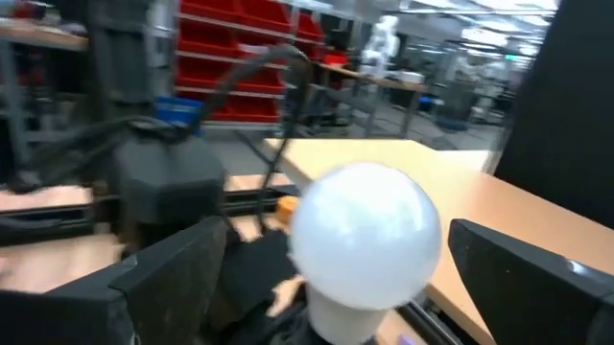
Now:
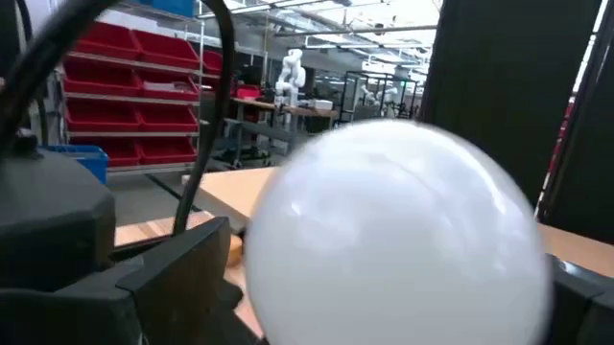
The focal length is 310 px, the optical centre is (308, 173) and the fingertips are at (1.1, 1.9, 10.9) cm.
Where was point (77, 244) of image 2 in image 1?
[209, 199]
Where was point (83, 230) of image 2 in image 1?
[213, 191]
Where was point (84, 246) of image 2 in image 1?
[213, 200]
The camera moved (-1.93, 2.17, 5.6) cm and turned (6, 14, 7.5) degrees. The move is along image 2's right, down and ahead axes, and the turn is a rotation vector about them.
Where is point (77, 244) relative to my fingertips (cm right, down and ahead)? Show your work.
In image 1: (209, 199)
Lens distortion: too large to triangulate
Estimated depth ≈ 11.4 cm
Right of the camera = (x - centre x) × depth / focal length = (77 - 308) × 11.4 / 310 = -8.5 cm
Down from the camera = (y - centre y) × depth / focal length = (244 - 173) × 11.4 / 310 = 2.6 cm
From the fingertips = (right, down, depth) - fingertips = (-8.5, 2.6, 11.4) - (1.1, 1.9, 10.9) = (-9.6, 0.7, 0.5) cm
Would the fingertips close on that exact spot? no
